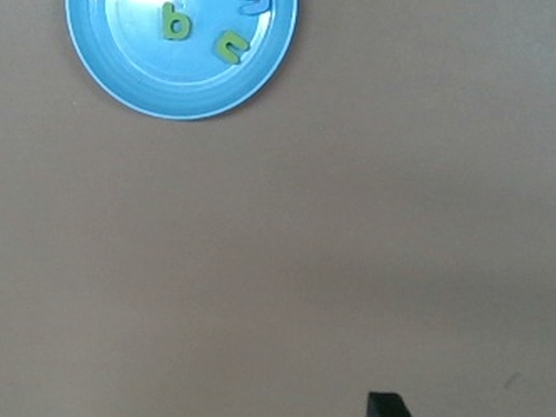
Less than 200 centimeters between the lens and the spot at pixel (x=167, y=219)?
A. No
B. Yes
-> B
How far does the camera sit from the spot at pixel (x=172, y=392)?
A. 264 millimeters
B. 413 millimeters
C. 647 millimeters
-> C
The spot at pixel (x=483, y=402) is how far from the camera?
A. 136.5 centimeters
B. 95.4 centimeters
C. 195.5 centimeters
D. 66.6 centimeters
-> D
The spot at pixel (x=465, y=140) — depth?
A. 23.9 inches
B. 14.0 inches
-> A
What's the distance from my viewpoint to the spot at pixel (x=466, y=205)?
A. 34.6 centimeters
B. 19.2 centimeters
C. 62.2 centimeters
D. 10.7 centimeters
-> C
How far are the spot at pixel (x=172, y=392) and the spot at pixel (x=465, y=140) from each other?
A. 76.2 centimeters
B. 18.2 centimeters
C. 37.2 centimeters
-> C
